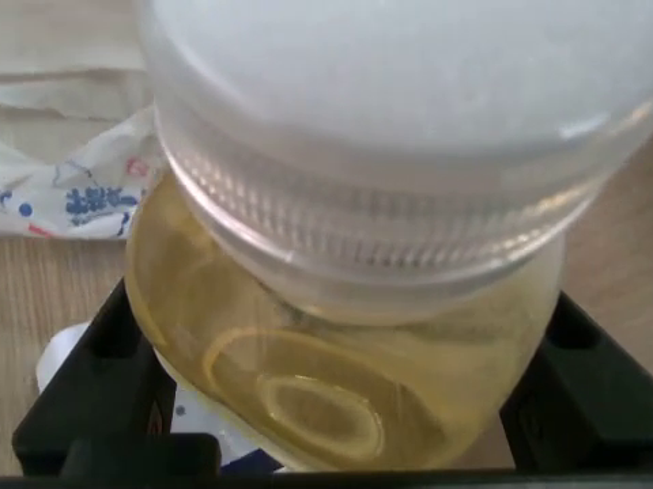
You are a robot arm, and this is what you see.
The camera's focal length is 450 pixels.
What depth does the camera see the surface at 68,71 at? approximately 30.0 cm
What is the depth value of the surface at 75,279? approximately 24.1 cm
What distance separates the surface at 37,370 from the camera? approximately 20.0 cm
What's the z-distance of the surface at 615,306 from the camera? approximately 37.8 cm
